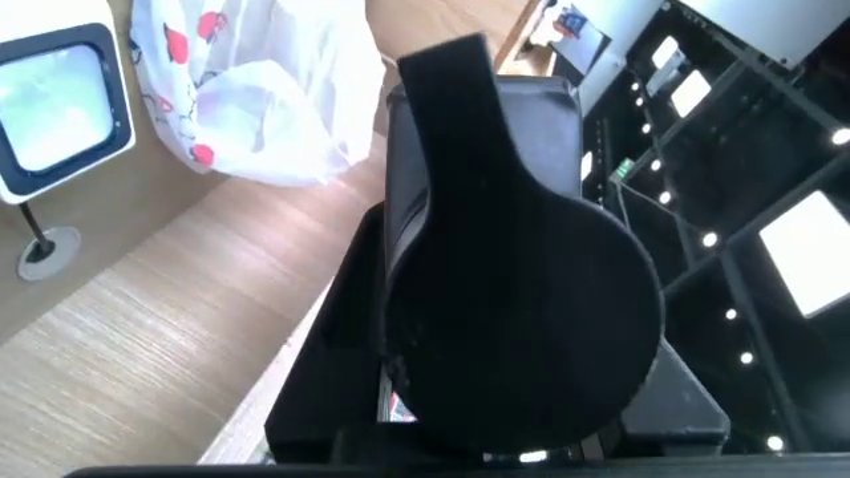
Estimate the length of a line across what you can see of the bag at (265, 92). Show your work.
Actual size ≈ 23.2 cm
Edge pixels: (142, 92), (379, 92)
Size in pixels = 379 − 142 = 237 px
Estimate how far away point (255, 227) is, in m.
0.611
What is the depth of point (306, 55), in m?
0.514
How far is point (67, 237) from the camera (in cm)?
40.6
